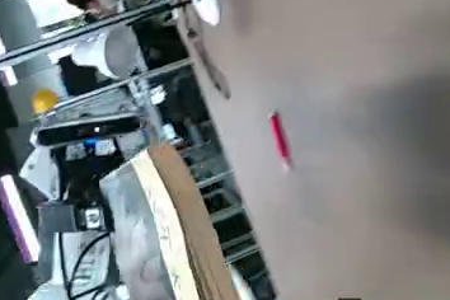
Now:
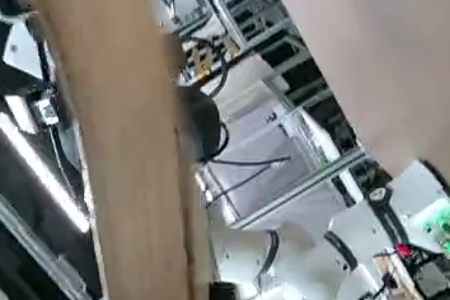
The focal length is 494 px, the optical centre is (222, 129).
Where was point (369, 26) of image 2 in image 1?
[300, 196]
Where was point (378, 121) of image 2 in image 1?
[297, 281]
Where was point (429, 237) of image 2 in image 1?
out of view
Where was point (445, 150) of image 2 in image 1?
out of view
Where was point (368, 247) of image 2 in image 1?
out of view
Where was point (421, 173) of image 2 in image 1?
out of view
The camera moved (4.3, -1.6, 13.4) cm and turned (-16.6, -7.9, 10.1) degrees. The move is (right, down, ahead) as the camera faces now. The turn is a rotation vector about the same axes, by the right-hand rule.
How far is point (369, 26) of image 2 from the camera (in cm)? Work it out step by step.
Match in image 1: (300, 196)
Lens distortion: small
Corrected for the turn = (300, 196) rotated by (16.6, 7.9, -10.1) degrees = (371, 31)
Shift in y = 31 - 26 = 5 px, too small to triangulate
Depth ≈ 86.0 cm
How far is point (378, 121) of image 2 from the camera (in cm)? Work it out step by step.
Match in image 1: (297, 281)
Lens distortion: small
Corrected for the turn = (297, 281) rotated by (16.6, 7.9, -10.1) degrees = (377, 115)
Shift in y = 115 - 121 = -6 px, too small to triangulate
Depth ≈ 122.8 cm
